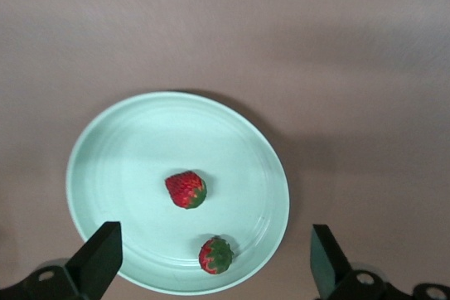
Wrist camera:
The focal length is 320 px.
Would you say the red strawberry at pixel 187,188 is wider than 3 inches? Nope.
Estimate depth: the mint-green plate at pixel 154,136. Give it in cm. Looks like 29.0 centimeters.
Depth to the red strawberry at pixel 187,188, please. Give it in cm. Roughly 27.4 centimeters.
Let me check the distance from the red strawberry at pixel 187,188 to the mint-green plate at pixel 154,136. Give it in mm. approx 57 millimeters
